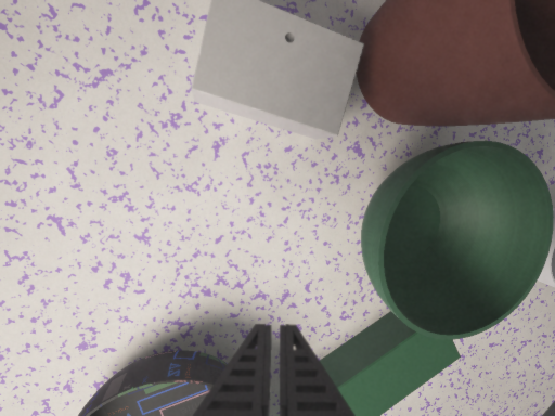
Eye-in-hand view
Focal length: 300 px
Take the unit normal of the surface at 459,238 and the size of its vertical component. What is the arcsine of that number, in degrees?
Approx. 40°.

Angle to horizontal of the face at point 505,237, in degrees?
Approx. 73°.

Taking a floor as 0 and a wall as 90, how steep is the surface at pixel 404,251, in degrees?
Approx. 0°.

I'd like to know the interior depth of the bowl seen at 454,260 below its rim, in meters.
Approx. 0.048 m.

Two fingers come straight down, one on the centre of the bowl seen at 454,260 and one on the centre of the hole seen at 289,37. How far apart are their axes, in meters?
Approx. 0.127 m.

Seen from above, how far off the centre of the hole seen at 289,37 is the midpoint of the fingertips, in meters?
Approx. 0.110 m.

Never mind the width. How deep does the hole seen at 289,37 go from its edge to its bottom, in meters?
Approx. 0.006 m.

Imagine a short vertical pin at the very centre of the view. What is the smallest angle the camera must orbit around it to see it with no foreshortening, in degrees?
Approx. 74°.

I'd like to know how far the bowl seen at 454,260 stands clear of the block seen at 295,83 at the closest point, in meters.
Approx. 0.033 m.

